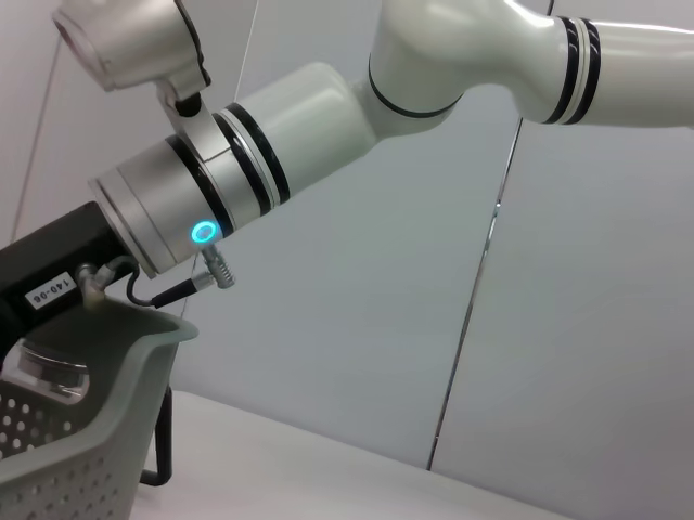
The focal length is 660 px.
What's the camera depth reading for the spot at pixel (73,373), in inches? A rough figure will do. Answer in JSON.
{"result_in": 20}
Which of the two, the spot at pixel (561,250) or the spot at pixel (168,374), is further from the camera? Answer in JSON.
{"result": "spot at pixel (561,250)"}
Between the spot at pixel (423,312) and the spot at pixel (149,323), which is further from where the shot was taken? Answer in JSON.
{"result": "spot at pixel (423,312)"}
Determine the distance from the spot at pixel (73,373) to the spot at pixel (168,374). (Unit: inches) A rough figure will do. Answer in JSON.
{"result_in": 9}
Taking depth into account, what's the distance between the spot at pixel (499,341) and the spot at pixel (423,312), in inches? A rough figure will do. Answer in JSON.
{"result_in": 4}
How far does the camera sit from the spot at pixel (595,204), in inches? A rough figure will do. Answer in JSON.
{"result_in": 32}
